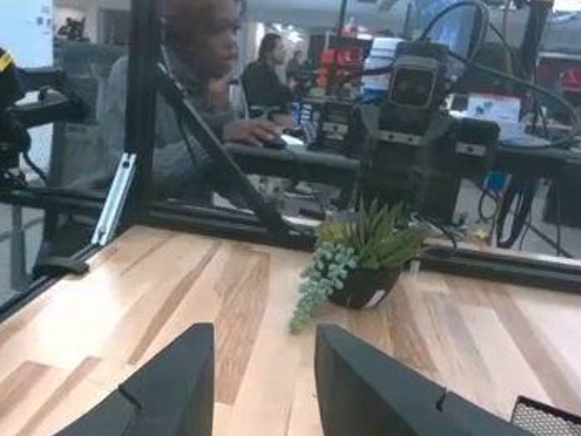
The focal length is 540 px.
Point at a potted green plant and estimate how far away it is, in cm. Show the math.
Pixel: (366, 247)
Opposite edges: (303, 278), (426, 237)
Size in pixels = √((426 − 303)² + (278 − 237)²) = 130 px
True size ≈ 14.0 cm
Depth = focal length × true size ÷ size in pixels = 540 × 14.0 ÷ 130 = 58.2 cm
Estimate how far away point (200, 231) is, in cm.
82.0
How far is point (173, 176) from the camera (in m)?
0.865
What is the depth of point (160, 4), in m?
0.732
